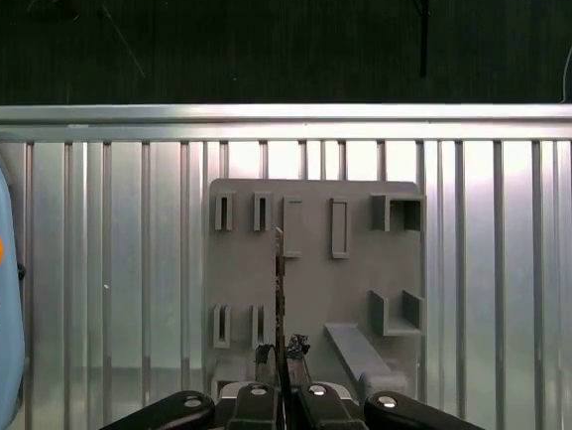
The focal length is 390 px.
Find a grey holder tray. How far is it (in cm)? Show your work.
Location: (352, 235)
Opposite edges: (206, 287), (421, 291)
Apparent size = sqrt((421 - 206)^2 + (291 - 287)^2) = 215 px
Physical size ≈ 21.3 cm
Distance = focal length * physical size / apparent size = 390 * 21.3 / 215 = 38.6 cm
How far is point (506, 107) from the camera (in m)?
0.395
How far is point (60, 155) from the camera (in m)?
0.396
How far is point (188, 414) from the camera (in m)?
0.098
